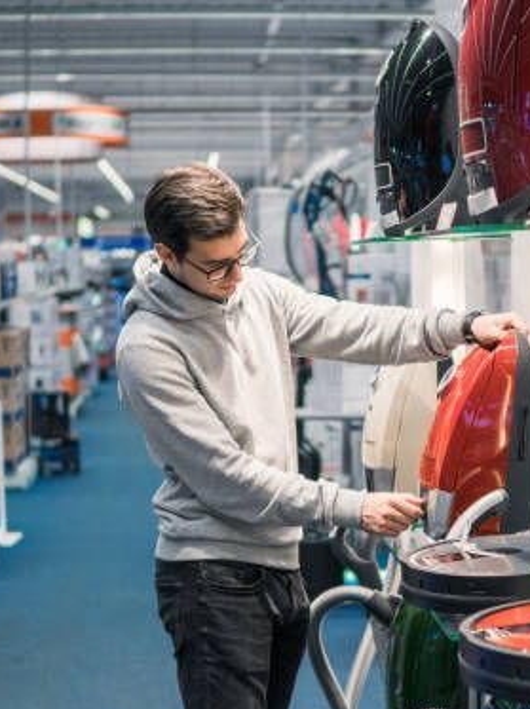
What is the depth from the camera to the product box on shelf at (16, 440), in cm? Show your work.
Edge pixels: (12, 412), (15, 463)
True size across the view ≈ 40.0 cm
Apparent size = sqrt((15 - 12)^2 + (463 - 412)^2) = 51 px
Focal length ≈ 1390 px
Distance from the camera = focal length * true size / apparent size = 1390 * 40.0 / 51 = 1090.2 cm
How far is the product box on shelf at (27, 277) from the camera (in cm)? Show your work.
Edge pixels: (26, 260), (28, 294)
True size across the view ≈ 29.5 cm
Apparent size = sqrt((28 - 26)^2 + (294 - 260)^2) = 34 px
Distance from the camera = focal length * true size / apparent size = 1390 * 29.5 / 34 = 1206.0 cm
